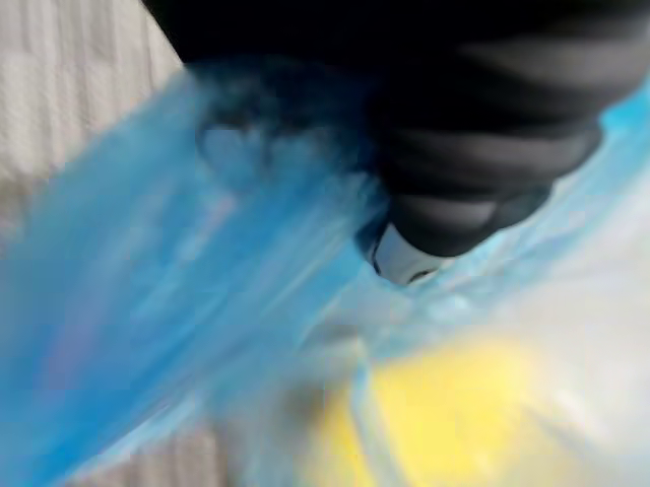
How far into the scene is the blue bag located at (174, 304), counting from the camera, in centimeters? 9.9 centimeters
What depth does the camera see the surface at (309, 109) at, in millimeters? 72 millimeters
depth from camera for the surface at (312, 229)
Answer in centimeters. 9.5 centimeters
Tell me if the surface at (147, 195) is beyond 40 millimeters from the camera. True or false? true
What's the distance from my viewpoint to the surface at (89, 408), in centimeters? 9.1 centimeters
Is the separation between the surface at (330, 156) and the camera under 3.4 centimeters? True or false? false
